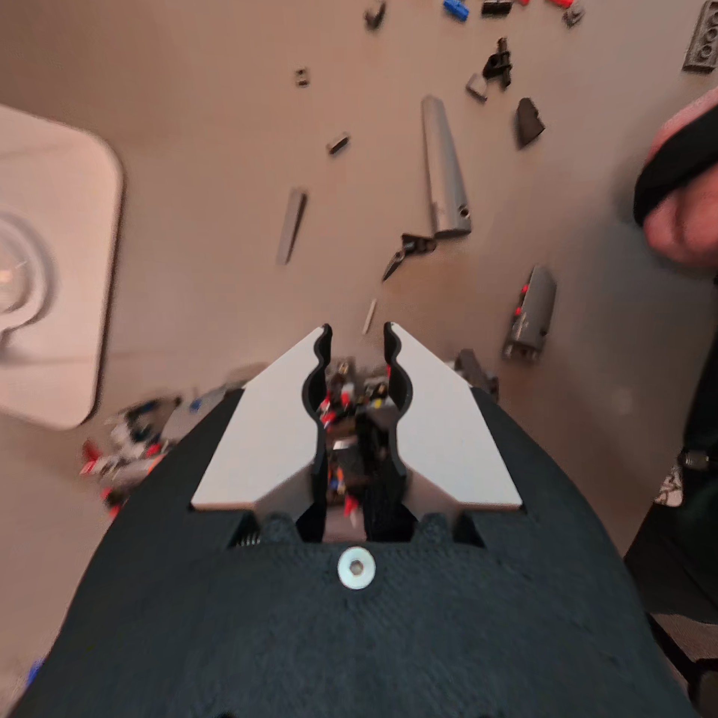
ok so point (277, 638) and point (341, 358), which one is further away from the camera in this shot
(1) point (341, 358)
(2) point (277, 638)

1

In three-dimensional space, how far apart are point (341, 358) and point (409, 174)?
(1) 13.2 centimeters
(2) 20.2 centimeters
(3) 30.9 centimeters

1

quick q: point (409, 174) farther from cam than point (717, 687)?
(1) Yes
(2) No

2

